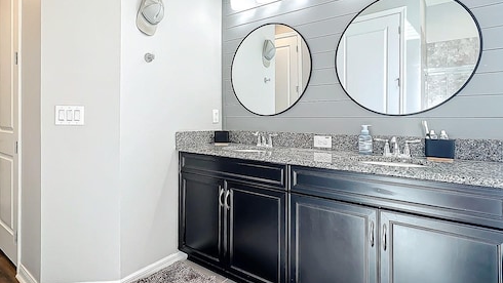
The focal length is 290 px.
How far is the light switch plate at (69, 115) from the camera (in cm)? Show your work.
Endpoints: (54, 115), (84, 115)
Real size ≈ 18.4 cm
Apparent size = 84 - 54 = 30 px
Depth = focal length × real size / apparent size = 290 × 18.4 / 30 = 177.9 cm
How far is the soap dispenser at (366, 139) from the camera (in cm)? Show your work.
Endpoints: (365, 124), (365, 154)
Real size ≈ 19.2 cm
Apparent size = 154 - 124 = 30 px
Depth = focal length × real size / apparent size = 290 × 19.2 / 30 = 185.6 cm
